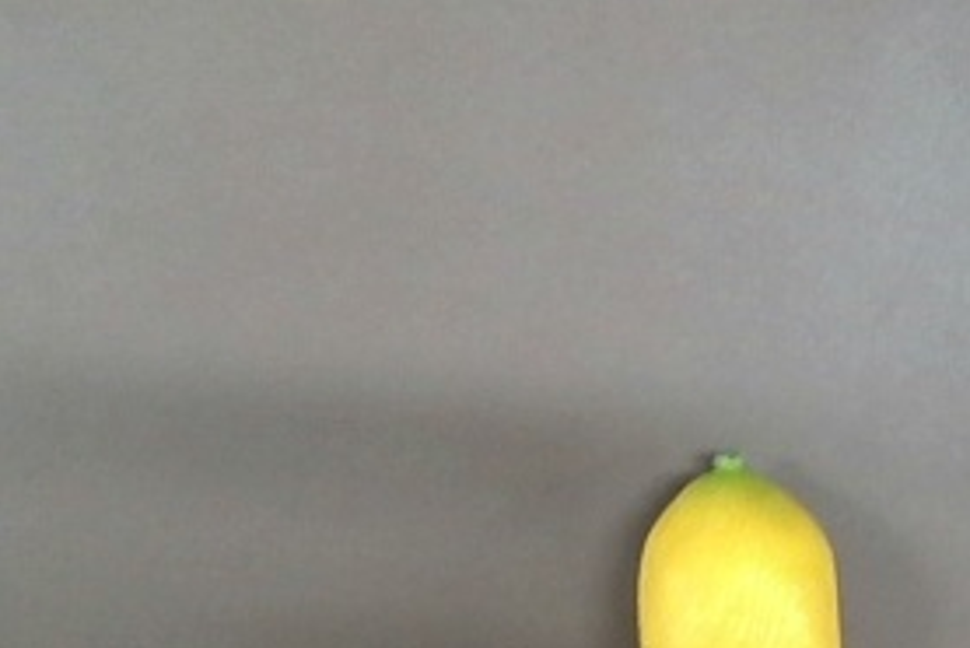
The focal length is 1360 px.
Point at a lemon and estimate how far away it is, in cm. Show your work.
Location: (740, 618)
Edge pixels: (635, 614), (842, 614)
Size in the image = 842 - 635 = 207 px
Actual size: about 5.8 cm
Distance from the camera = focal length * actual size / size in the image = 1360 * 5.8 / 207 = 38.1 cm
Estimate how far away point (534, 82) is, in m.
0.417
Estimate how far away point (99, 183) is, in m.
0.431
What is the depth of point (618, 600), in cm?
43.8
